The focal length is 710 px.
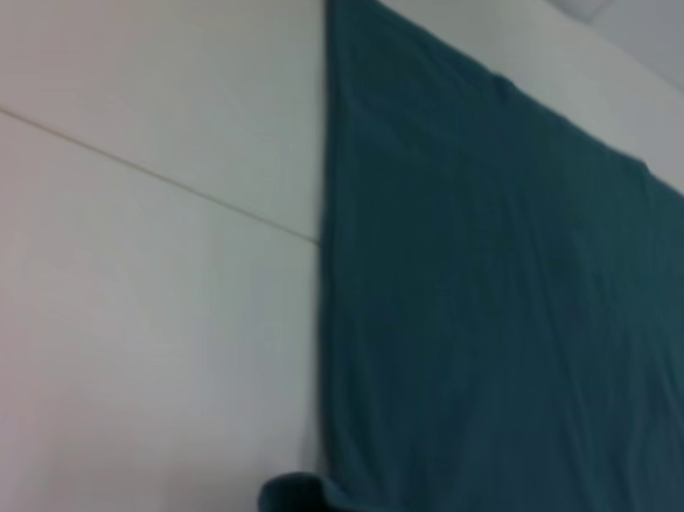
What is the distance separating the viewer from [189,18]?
415 mm

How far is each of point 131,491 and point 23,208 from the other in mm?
116

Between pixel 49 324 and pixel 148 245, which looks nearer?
pixel 49 324

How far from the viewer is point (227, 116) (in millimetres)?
383

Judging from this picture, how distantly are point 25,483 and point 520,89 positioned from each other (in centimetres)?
55.6

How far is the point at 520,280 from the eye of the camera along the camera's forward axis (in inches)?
18.23

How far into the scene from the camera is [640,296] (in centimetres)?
55.7

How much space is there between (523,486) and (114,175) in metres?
0.241

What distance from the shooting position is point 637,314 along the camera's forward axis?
537 mm

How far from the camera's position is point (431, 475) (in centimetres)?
31.6

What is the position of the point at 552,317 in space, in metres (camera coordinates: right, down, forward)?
(0.135, 0.040, 0.460)

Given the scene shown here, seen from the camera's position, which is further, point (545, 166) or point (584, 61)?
point (584, 61)

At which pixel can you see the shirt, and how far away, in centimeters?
(513, 295), 44.7 centimeters

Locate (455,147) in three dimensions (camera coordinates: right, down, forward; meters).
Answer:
(0.082, -0.079, 0.516)

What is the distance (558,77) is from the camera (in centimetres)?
75.5

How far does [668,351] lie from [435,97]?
25.4cm

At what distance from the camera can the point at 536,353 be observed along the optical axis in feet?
1.393

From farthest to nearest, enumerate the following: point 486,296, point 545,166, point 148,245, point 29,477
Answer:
point 545,166 → point 486,296 → point 148,245 → point 29,477
